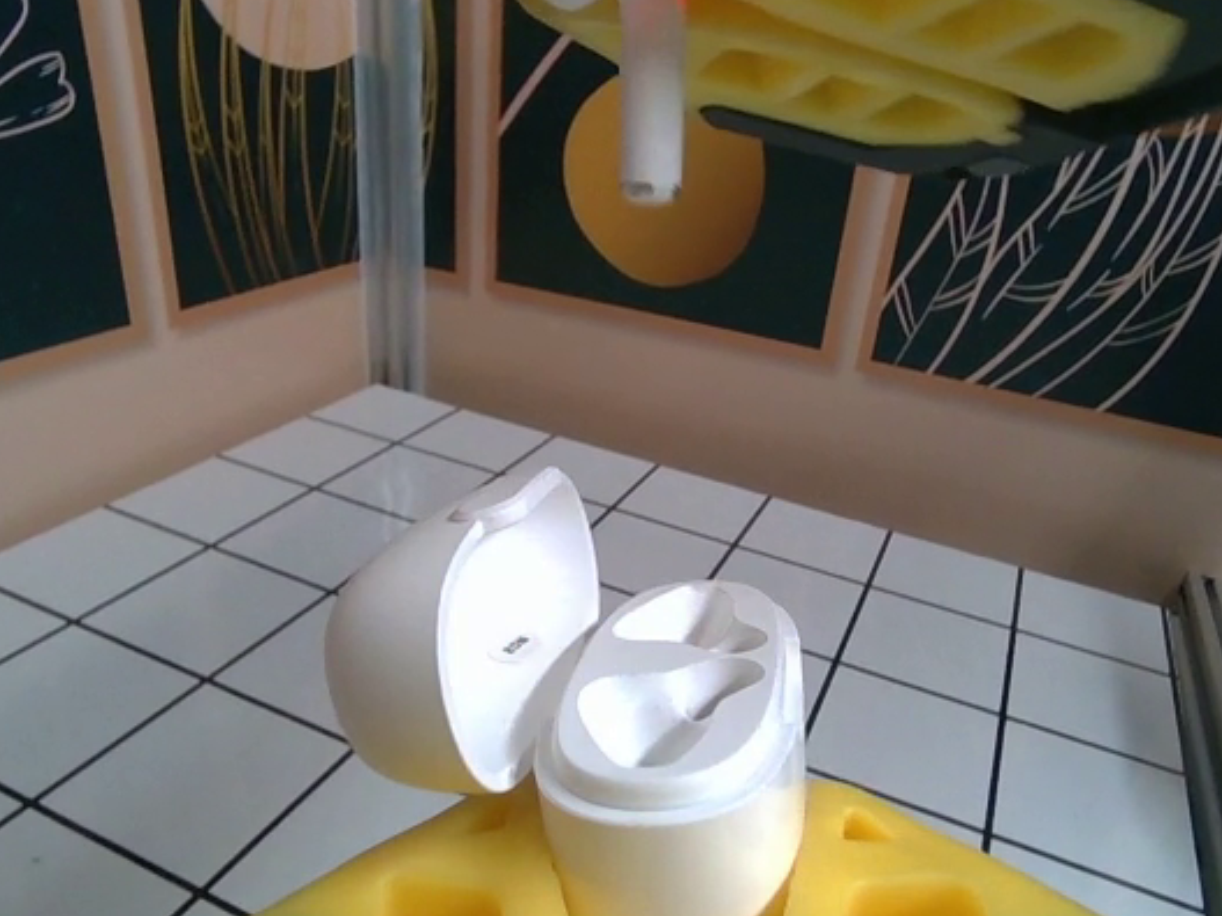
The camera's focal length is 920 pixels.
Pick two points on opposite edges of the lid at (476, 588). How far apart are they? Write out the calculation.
Physical size ≈ 3.0 cm
Opposite edges: (391, 777), (526, 479)
Apparent size = √((526 − 391)² + (777 − 479)²) = 327 px
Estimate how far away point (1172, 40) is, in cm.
8.4
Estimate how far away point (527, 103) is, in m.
0.77
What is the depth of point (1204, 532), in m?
0.70
